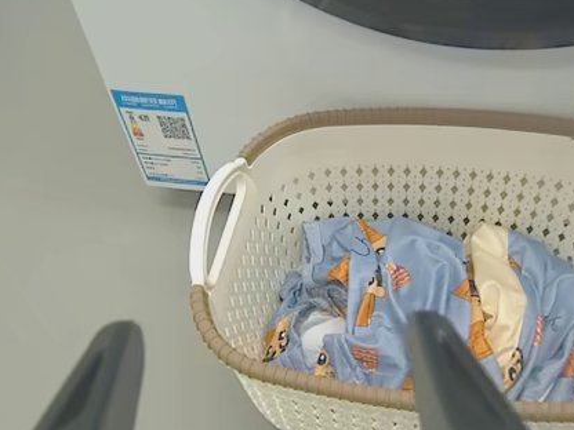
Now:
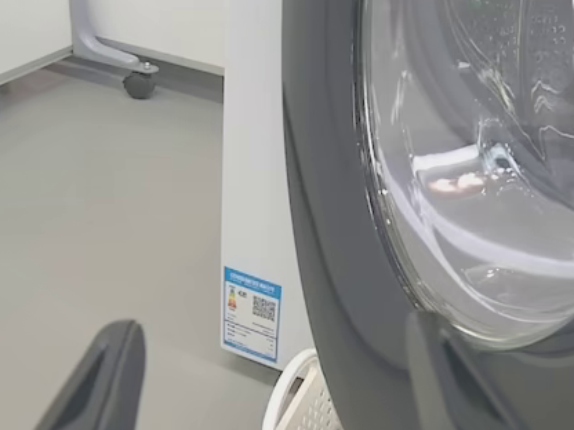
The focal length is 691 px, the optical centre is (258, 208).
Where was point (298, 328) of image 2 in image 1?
[221, 140]
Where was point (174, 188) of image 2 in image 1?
[58, 10]
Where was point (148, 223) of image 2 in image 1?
[38, 62]
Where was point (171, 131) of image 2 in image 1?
out of view
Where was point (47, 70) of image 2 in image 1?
out of view
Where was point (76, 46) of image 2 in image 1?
out of view
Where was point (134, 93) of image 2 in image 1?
out of view
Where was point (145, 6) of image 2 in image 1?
out of view
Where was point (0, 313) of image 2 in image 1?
out of view
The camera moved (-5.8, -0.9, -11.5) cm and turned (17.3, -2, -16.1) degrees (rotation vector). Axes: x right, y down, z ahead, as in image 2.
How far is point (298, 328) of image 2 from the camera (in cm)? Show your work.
In image 1: (221, 140)
Lens distortion: small
With the camera's turn undone = (221, 140) rotated by (-17.3, 2, 16.1) degrees = (236, 344)
Shift in x = 236 − 298 = -62 px
Pixels from centre = 236 − 258 = -22 px
Depth = (focal length × move right − pixels from centre × move ahead) / shift = (691 × (-5.8) − (-22) × (-11.5)) / (-62) = (-4007.8 − 253) / (-62) = -4260.8 / (-62) = 68.7 cm
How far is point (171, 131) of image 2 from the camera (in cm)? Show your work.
In image 1: out of view, so can't triangulate
Depth by eye ≈ 123.8 cm
